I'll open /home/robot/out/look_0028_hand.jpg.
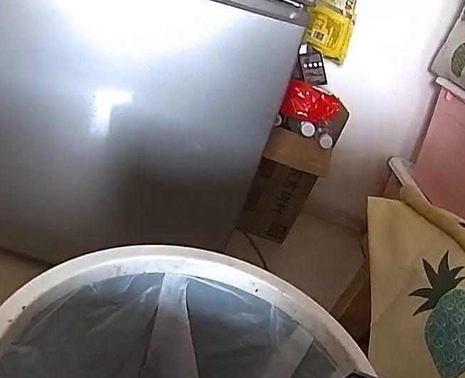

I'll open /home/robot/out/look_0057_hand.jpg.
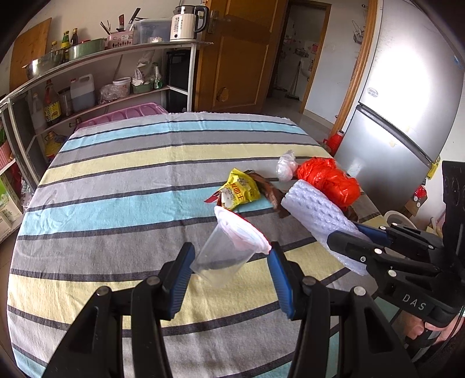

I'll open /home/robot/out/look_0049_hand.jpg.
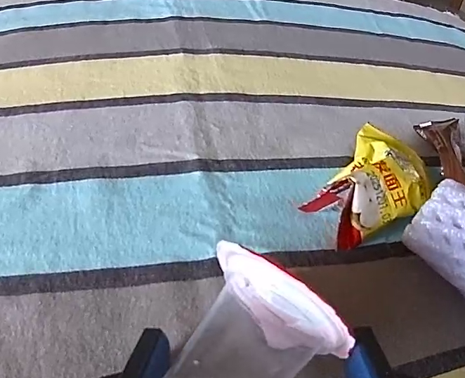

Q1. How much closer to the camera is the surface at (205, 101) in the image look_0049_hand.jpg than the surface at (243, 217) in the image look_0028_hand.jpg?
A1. 941 millimetres.

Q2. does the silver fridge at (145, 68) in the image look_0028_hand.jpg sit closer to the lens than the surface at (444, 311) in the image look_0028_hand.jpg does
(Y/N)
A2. N.

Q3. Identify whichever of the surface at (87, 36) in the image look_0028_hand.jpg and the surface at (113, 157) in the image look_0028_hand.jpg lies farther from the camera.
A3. The surface at (113, 157) in the image look_0028_hand.jpg.

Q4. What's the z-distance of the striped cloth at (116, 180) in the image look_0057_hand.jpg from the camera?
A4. 204 millimetres.

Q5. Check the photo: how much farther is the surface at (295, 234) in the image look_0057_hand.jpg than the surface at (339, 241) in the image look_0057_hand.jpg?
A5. 61 millimetres.

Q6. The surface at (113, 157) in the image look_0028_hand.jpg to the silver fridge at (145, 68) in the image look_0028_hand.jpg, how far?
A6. 165 millimetres.

